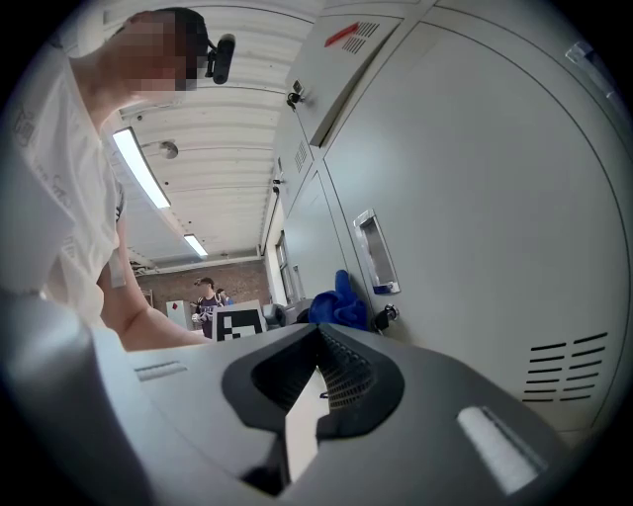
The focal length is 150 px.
- If I'm looking through this camera, how far away is the small key lock @ (x=383, y=314)?
A. 0.153 m
B. 0.070 m
C. 0.336 m
D. 0.032 m
- A
- In terms of distance to the camera, which is greater: the handle @ (x=377, y=253) or the point at (x=195, y=226)?
A. the handle @ (x=377, y=253)
B. the point at (x=195, y=226)
- B
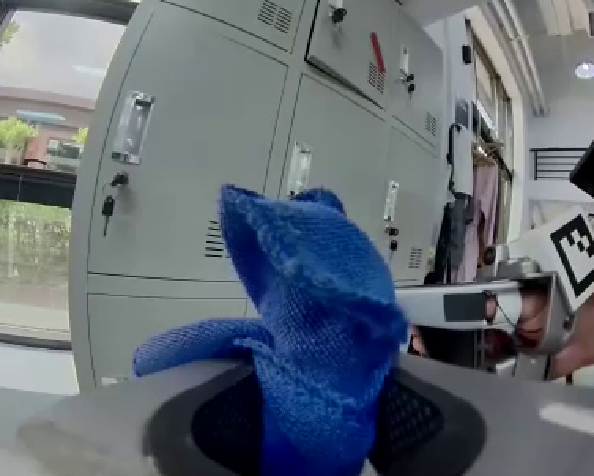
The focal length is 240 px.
- If I'm looking through this camera, how far away is the point at (x=181, y=178)?
A. 0.340 m
B. 0.217 m
C. 0.139 m
- A
- In terms of distance to the camera, which is greater: the point at (x=478, y=188) or the blue cloth @ (x=304, y=322)?
A. the blue cloth @ (x=304, y=322)
B. the point at (x=478, y=188)
- B
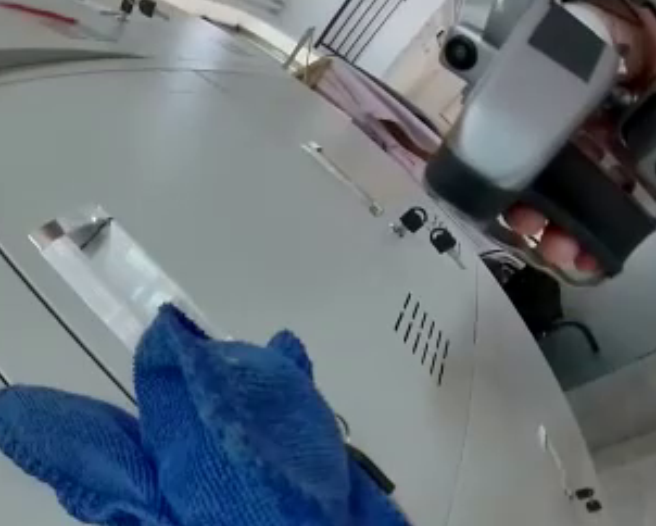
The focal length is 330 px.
- If I'm looking through this camera, how far away is the blue knitted cloth @ (x=229, y=496)?
A. 0.032 m
B. 0.060 m
C. 0.017 m
D. 0.112 m
- B
- In terms of distance to the camera, which is greater: the point at (x=333, y=387) or the point at (x=279, y=81)?
A. the point at (x=333, y=387)
B. the point at (x=279, y=81)
- B
